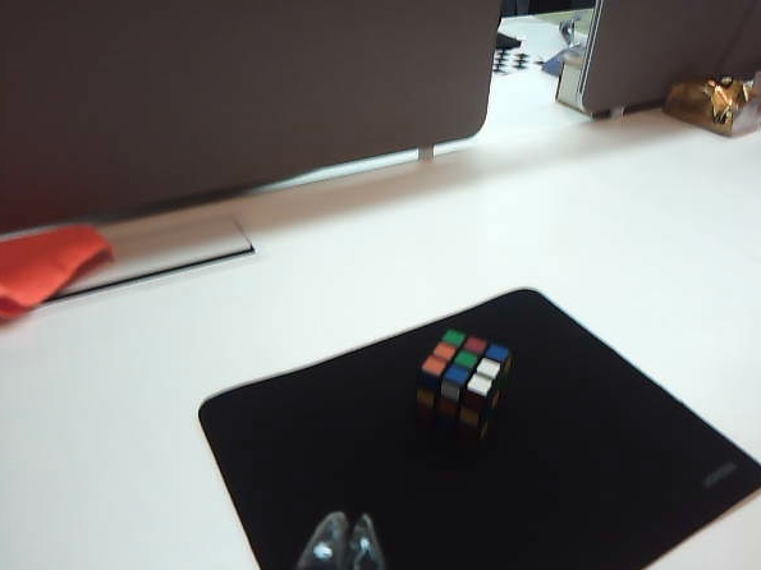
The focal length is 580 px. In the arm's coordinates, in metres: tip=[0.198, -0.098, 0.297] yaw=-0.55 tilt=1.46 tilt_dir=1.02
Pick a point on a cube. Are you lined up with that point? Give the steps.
Cube: at (462, 377)
Spot straight below the gripper: below the picture
Offset right in the picture ≈ 0.046 m
Offset up in the picture ≈ 0.272 m
Picture right, in the arm's axes = (cos(yaw), sin(yaw)) = (cos(-0.55), sin(-0.55)) = (0.853, -0.523)
Picture up, in the arm's axes = (-sin(yaw), cos(yaw)) = (0.523, 0.853)
Move = offset right × picture right + offset up × picture up = 0.046 × (0.853, -0.523) + 0.272 × (0.523, 0.853) = (0.181, 0.208) m
Target = tip + move = (0.198, -0.098) + (0.181, 0.208) = (0.379, 0.110) m
Distance to move = √(0.181² + 0.208²) = 0.276 m
Lined up (within 0.02 m)? 0.276 ≥ 0.02, so no
